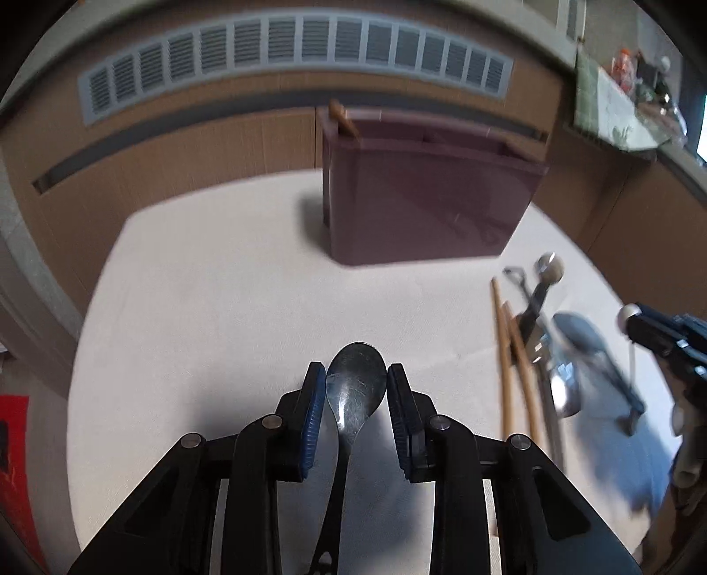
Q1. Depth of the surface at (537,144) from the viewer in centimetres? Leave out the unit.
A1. 37.3

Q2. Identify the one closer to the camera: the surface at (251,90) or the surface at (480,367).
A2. surface at (480,367)

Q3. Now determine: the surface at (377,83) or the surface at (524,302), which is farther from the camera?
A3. surface at (377,83)

